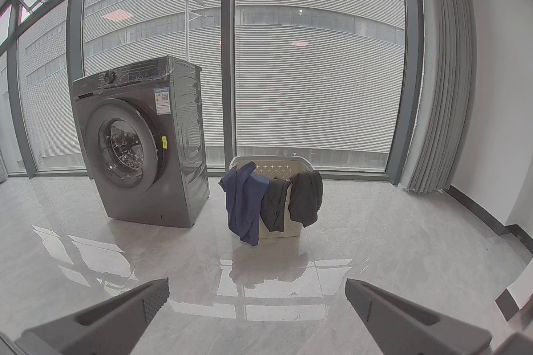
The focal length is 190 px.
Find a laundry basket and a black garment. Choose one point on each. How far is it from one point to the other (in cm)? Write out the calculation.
Laundry basket: at (269, 166), depth ≈ 100.1 cm
Black garment: at (306, 193), depth ≈ 75.5 cm
Difference in the image plane ≈ 18.5 cm
Depth difference = 100.1 - 75.5 = 24.6 cm
Straight-line distance = sqrt(difference in the image plane^2 + depth difference^2) = sqrt(18.5^2 + 24.6^2) = 30.8 cm
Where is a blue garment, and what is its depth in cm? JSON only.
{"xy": [245, 187], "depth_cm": 73.6}
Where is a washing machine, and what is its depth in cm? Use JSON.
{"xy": [139, 115], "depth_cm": 65.4}
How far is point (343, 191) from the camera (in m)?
1.359
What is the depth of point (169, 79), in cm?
64.6
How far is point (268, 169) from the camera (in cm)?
101.0
